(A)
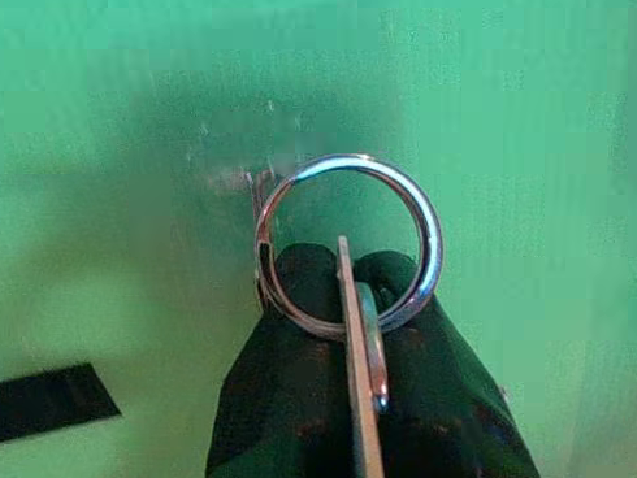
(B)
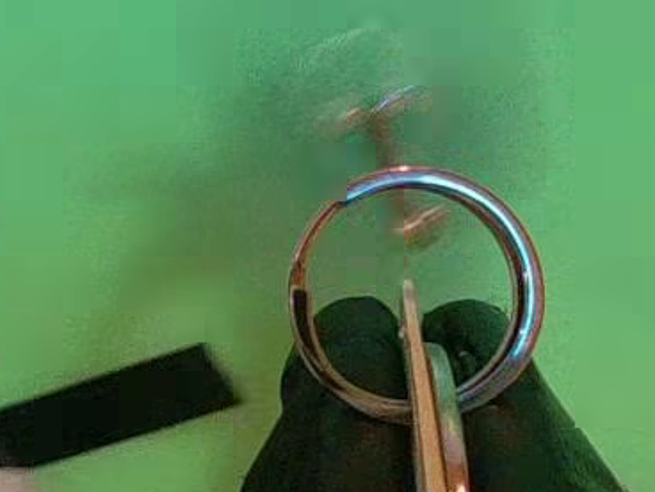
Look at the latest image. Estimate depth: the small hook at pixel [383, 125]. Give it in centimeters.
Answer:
12.0
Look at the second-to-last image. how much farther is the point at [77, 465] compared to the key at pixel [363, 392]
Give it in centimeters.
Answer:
6.8
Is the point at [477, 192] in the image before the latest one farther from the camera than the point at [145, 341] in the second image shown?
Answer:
no
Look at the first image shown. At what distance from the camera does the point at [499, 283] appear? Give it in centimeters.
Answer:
11.8
